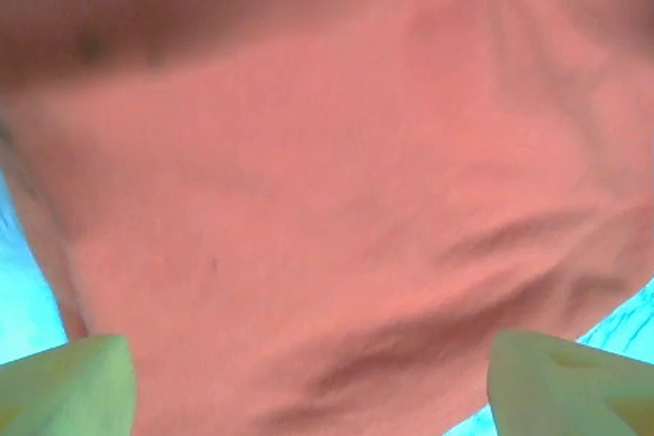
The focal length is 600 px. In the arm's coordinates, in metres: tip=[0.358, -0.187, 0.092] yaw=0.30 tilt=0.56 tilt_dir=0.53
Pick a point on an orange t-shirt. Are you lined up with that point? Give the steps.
Orange t-shirt: pixel (327, 156)
Going straight down, the gripper lands at: (185, 225)
Offset right in the picture ≈ 0.041 m
Offset up in the picture ≈ 0.007 m
Picture right, in the arm's axes = (cos(yaw), sin(yaw)) = (cos(0.30), sin(0.30)) = (0.955, 0.296)
Picture up, in the arm's axes = (-sin(yaw), cos(yaw)) = (-0.296, 0.955)
Move = offset right × picture right + offset up × picture up = 0.041 × (0.955, 0.296) + 0.007 × (-0.296, 0.955) = (0.037, 0.019) m
Target = tip + move = (0.358, -0.187) + (0.037, 0.019) = (0.395, -0.168) m
Length of the move = √(0.037² + 0.019²) = 0.042 m
Lined up (within 0.02 m)? 0.042 ≥ 0.02, so no
